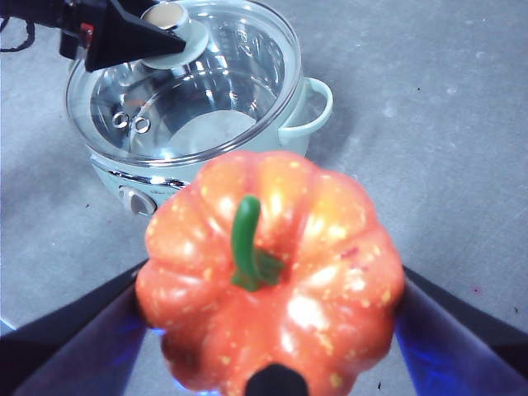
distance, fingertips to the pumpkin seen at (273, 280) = 0.043 m
